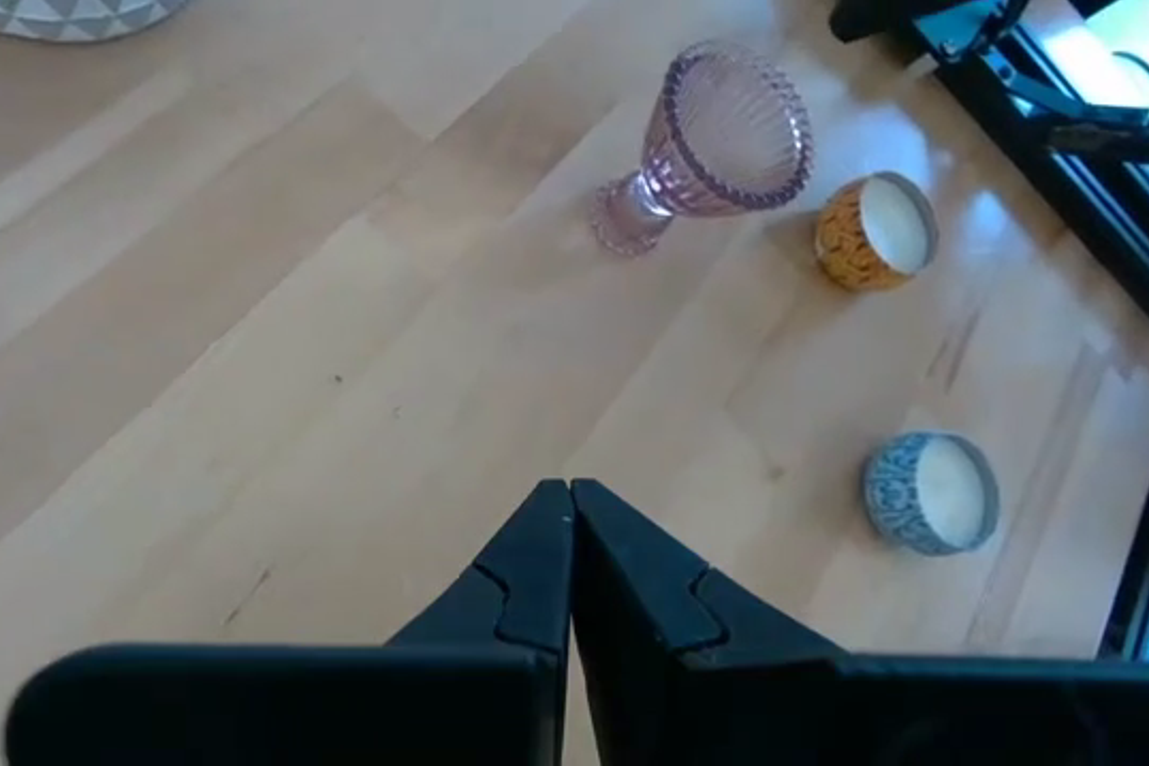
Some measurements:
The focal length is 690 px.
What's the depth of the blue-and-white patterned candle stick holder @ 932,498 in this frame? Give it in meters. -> It's 0.332 m away.
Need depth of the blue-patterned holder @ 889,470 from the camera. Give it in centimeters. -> Somewhere near 34.2 cm.
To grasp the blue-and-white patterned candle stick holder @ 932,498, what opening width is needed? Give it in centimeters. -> About 7.0 cm across.
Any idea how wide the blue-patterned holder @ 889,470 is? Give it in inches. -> I'd estimate 2.7 in.
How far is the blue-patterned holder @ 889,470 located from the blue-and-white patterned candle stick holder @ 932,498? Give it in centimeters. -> It's about 2.2 cm.
